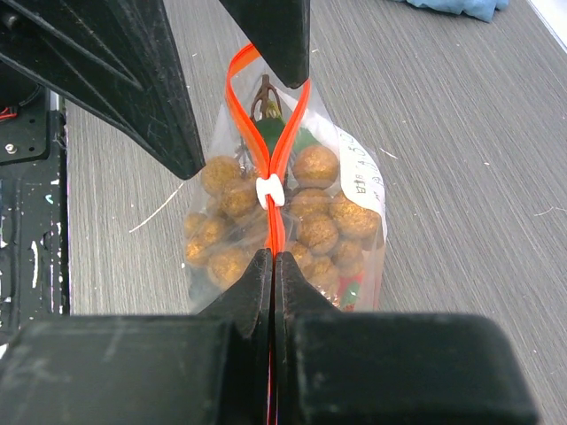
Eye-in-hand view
Query: distance from camera to the spot at pixel (477, 94) (millimetres)?
Result: Along the camera's viewing axis, the spot at pixel (477, 94) is 469mm out.
Query: Quick one: depth of the slider seen at (268, 190) (millimetres)?
Result: The photo places the slider seen at (268, 190) at a depth of 160mm.
Query: Estimate how far from the lens the spot at pixel (409, 62) is. Report lengths in millimetres.
Result: The photo places the spot at pixel (409, 62) at a depth of 486mm.
Query: Which object lies further away from the lens, the strip seen at (277, 220) or the spot at pixel (182, 158)?
Result: Measured from the camera, the farther of the strip seen at (277, 220) and the spot at pixel (182, 158) is the strip seen at (277, 220).
